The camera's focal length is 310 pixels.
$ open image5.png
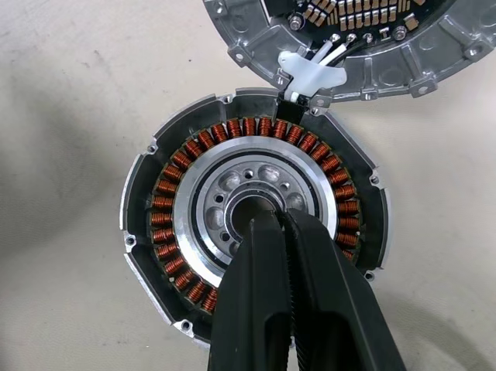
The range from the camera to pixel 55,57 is 15.1 centimeters.
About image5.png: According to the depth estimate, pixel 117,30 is 15.5 centimeters from the camera.
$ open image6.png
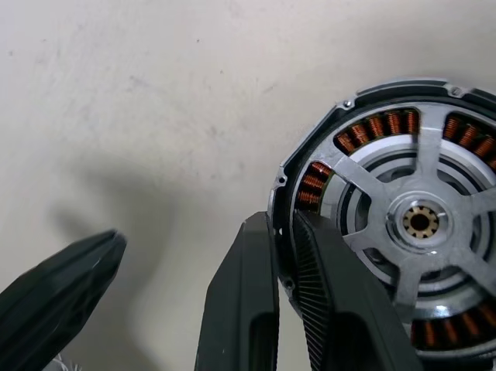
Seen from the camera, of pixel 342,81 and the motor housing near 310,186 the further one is pixel 342,81.
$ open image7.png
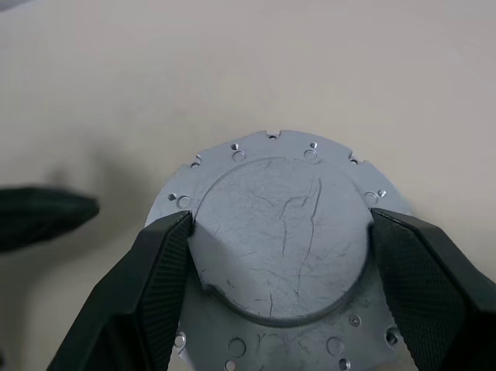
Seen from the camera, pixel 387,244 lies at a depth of 8.6 centimeters.
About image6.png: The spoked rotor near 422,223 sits 8.8 centimeters from the camera.
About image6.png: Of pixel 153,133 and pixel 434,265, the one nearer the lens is pixel 434,265.
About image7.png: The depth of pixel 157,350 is 6.4 centimeters.
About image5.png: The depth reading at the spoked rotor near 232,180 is 11.3 centimeters.
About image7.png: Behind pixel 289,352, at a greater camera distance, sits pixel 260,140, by 3.5 centimeters.
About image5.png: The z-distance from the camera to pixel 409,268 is 12.9 centimeters.
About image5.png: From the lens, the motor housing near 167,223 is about 11.2 centimeters away.
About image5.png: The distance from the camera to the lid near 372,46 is 9.9 centimeters.
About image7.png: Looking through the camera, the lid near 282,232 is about 9.3 centimeters away.
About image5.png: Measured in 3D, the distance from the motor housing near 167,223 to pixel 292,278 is 5.7 centimeters.
